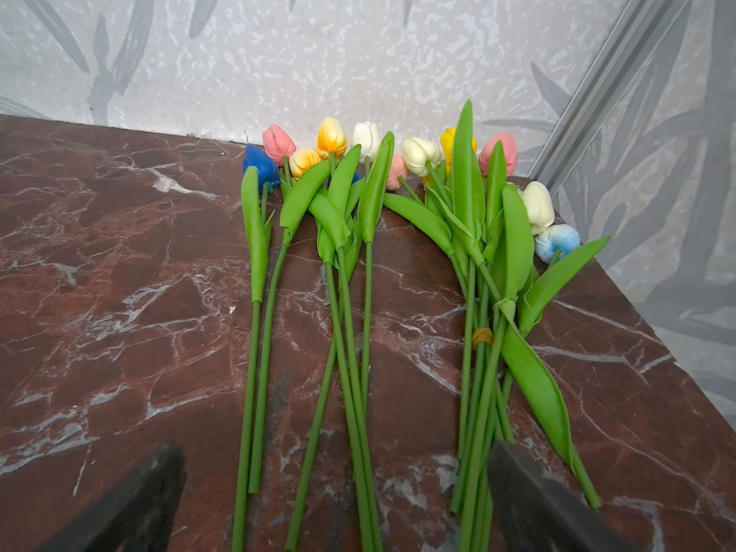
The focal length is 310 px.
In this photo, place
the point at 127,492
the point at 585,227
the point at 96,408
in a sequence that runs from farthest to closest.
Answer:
the point at 585,227, the point at 96,408, the point at 127,492

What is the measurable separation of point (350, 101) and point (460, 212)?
8.84 inches

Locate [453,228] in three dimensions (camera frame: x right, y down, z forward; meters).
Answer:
(0.072, -0.038, 0.280)

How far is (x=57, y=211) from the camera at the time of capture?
0.770 ft

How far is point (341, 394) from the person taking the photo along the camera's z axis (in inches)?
7.44

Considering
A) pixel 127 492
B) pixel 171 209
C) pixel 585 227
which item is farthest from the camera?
pixel 585 227

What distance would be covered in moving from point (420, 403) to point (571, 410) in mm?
102

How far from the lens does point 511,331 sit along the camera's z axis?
21.2 cm

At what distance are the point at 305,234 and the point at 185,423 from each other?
0.170 metres

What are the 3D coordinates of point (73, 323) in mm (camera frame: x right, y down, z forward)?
(-189, 29, 177)

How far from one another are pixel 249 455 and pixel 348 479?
53mm

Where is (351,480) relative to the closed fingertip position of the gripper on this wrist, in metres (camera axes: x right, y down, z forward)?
(0.003, 0.048, 0.067)

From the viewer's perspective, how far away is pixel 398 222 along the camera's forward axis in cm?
32.0

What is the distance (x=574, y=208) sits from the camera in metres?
0.445

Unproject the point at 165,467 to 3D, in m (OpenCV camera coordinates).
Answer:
(-0.055, 0.048, 0.078)

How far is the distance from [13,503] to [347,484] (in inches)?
5.99

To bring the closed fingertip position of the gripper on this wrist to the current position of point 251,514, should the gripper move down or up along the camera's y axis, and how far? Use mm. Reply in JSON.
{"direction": "down", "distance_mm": 54}

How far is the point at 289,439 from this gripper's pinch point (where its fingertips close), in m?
0.085

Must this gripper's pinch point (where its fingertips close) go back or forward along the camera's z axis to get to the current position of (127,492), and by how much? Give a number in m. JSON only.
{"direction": "back", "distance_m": 0.028}

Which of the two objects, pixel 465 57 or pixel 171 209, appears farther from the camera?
pixel 465 57

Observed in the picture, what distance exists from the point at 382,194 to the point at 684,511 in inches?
10.76

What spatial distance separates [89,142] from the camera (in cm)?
30.8

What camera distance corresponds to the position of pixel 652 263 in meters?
0.351

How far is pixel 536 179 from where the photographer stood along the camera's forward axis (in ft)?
1.563

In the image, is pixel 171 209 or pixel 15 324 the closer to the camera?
pixel 15 324

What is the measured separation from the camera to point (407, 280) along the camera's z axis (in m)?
0.266

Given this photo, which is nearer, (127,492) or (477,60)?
(127,492)
